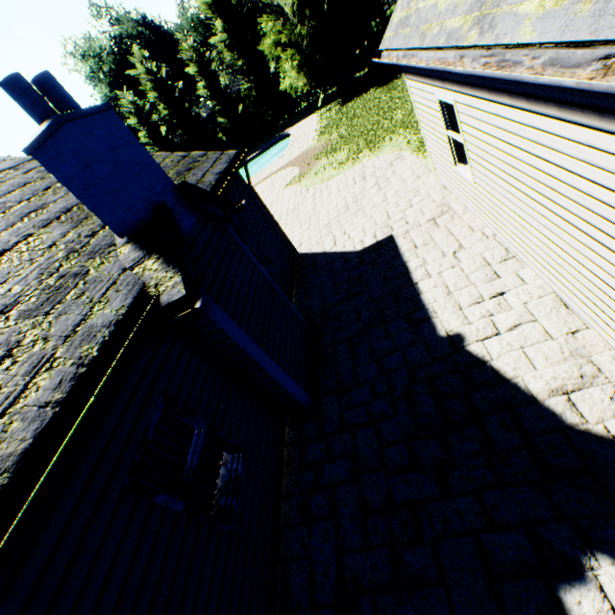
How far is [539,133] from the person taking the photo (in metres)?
3.28

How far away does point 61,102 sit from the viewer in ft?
11.6

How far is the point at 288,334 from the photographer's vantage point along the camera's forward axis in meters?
5.85

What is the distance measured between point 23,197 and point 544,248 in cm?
788

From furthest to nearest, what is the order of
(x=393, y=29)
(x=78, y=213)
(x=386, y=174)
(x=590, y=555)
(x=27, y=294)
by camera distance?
(x=386, y=174) > (x=393, y=29) > (x=78, y=213) > (x=27, y=294) > (x=590, y=555)

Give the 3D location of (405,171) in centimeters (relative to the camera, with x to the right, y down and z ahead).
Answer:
(327, -456, 1032)

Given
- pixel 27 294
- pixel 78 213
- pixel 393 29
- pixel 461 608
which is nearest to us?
pixel 461 608

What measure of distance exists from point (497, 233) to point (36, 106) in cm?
711

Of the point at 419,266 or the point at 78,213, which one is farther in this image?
the point at 419,266

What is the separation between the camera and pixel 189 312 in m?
3.36

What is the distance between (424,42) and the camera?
4.67 meters

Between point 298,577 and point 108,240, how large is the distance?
5.08m

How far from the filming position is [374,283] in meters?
7.08

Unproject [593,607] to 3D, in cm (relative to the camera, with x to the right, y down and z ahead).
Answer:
(240, 252, 258)

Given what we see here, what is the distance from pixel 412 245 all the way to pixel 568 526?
5.63 m

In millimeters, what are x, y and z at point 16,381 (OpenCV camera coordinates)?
(-2374, 600, 2512)

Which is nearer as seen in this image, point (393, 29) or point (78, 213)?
point (78, 213)

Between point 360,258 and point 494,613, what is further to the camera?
point 360,258

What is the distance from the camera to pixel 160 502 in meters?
3.05

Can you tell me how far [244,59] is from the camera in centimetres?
3269

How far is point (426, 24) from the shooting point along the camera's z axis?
4.81m

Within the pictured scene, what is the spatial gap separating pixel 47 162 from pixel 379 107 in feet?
62.0

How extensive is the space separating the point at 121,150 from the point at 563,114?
4704mm
